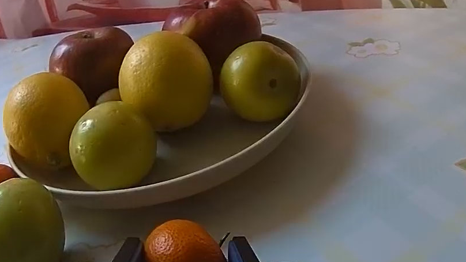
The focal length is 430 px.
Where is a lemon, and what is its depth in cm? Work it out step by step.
Location: (165, 74)
Edge pixels: (132, 47), (204, 112)
Span in pixels = √((204 - 132)² + (112 - 47)²) = 97 px
True span ≈ 5.8 cm
Depth = focal length × true span / span in pixels = 430 × 5.8 / 97 = 25.7 cm
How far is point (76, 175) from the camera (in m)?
0.250
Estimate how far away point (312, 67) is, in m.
0.316
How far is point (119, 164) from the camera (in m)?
0.217
